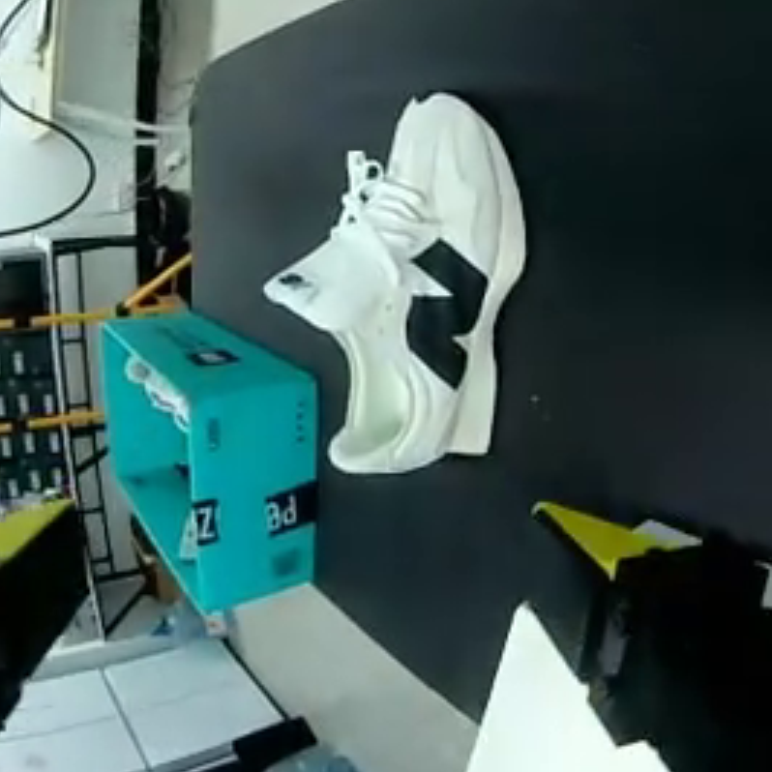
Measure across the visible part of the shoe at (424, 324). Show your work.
Physical span ≈ 25.4 cm
Opposite edges: (358, 152), (475, 455)
Apparent span = √((475 - 358)² + (455 - 152)²) = 325 px
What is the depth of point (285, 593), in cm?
253.4
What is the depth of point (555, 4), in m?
0.366
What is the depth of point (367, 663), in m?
2.016
